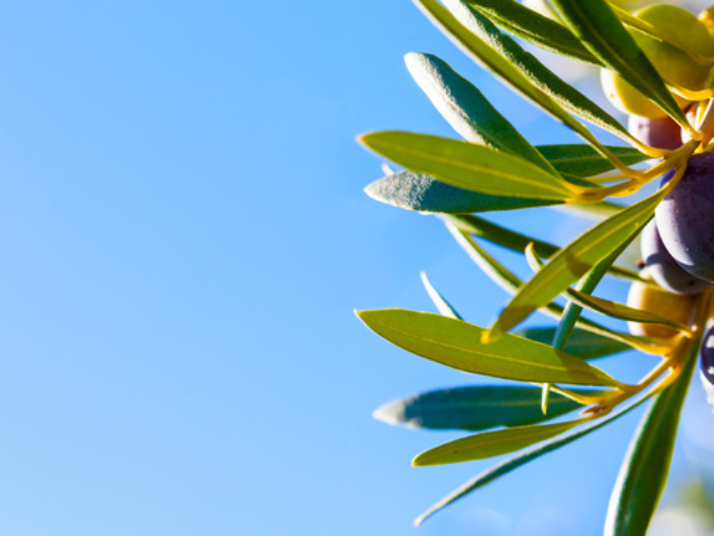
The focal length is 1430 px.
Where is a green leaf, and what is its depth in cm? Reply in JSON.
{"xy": [480, 354], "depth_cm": 23.2}
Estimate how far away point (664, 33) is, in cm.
23.9
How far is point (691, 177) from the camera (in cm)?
21.6
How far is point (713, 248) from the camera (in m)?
0.213
